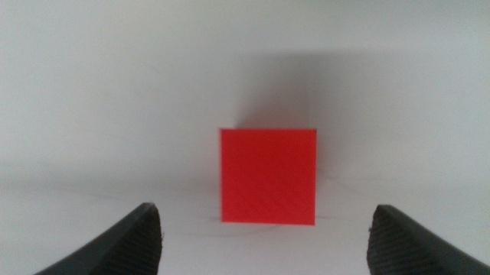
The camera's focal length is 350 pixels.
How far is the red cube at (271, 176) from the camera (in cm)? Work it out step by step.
Real size ≈ 4.6 cm
Edge pixels: (221, 176), (315, 176)
Size in the image = 315 - 221 = 94 px
Depth = focal length × real size / size in the image = 350 × 4.6 / 94 = 17.1 cm
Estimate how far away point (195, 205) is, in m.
0.245
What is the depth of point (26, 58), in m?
0.252
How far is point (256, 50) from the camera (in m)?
0.236
